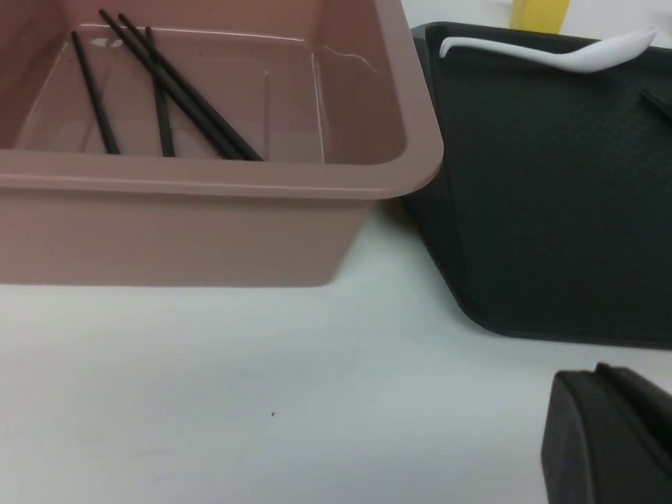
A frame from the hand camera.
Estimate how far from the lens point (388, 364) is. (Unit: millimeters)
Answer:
272mm.
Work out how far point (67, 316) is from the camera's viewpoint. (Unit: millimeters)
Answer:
272mm.
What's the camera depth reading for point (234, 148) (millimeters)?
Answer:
366mm.
